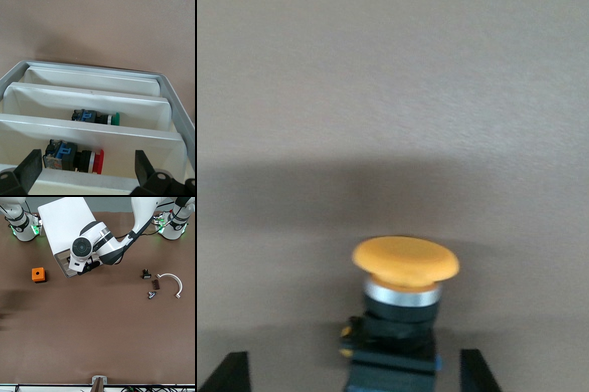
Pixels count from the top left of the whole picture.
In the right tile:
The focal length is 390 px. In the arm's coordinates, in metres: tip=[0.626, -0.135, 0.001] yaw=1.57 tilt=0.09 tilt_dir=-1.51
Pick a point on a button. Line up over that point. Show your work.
Button: at (397, 347)
Going straight down, the gripper lands at: (354, 360)
Offset right in the image ~ 0.019 m
Offset up in the image ~ 0.015 m
Image right, in the arm's axes = (cos(yaw), sin(yaw)) = (cos(1.57), sin(1.57)) = (0.001, 1.000)
Image up, in the arm's axes = (-sin(yaw), cos(yaw)) = (-1.000, 0.001)
Move = offset right * image right + offset up * image up = 0.019 * (0.001, 1.000) + 0.015 * (-1.000, 0.001) = (-0.015, 0.019) m
Goal = tip + move = (0.626, -0.135) + (-0.015, 0.019) = (0.611, -0.116) m
Length of the move = sqrt((-0.015)**2 + 0.019**2) = 0.024 m
Already lined up (within 0.02 m)? 0.024 >= 0.02, so no
